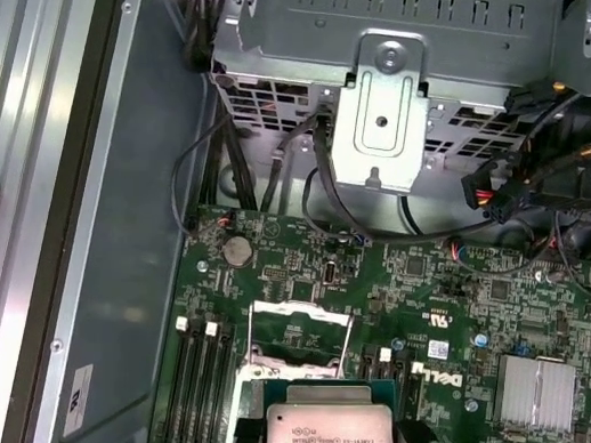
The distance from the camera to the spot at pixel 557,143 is 0.24 m.
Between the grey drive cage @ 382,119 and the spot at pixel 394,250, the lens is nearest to the grey drive cage @ 382,119.
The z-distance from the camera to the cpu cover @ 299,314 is 0.31 m.
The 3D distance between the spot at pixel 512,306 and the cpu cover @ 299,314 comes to 0.14 m.
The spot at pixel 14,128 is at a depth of 0.36 m.
